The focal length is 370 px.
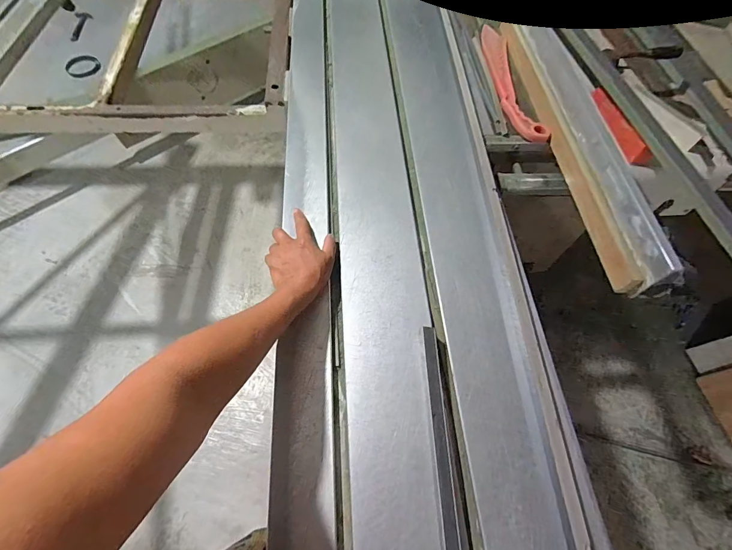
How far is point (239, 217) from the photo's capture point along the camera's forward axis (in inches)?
60.86

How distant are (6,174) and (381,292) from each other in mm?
1664

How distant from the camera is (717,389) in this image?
4.101 feet

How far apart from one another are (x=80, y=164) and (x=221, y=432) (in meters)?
1.261

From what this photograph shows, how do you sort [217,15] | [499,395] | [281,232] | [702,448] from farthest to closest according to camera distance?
1. [217,15]
2. [702,448]
3. [281,232]
4. [499,395]

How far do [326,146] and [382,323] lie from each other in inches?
13.98

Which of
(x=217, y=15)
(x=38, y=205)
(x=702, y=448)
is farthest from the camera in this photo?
(x=217, y=15)

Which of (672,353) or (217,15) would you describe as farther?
(217,15)

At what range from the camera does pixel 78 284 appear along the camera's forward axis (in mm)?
1359

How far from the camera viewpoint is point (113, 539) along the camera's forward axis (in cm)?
21.1

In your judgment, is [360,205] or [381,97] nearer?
[360,205]

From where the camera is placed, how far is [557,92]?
69.7 centimetres

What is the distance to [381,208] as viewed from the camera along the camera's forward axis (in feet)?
2.014

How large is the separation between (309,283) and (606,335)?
1.314 metres

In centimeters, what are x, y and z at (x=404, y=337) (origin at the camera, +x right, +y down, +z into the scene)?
(5.3, 8.7, 50.7)

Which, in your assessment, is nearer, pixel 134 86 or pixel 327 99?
pixel 327 99

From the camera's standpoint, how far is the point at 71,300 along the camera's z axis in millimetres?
1328

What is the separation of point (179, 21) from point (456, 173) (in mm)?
2049

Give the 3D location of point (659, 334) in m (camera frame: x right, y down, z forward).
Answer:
(1.071, 0.216, 1.334)

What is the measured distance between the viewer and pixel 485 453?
0.441m

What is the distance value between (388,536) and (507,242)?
425 mm

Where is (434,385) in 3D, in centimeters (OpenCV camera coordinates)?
(8.7, 14.0, 46.5)

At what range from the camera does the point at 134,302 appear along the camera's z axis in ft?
4.434
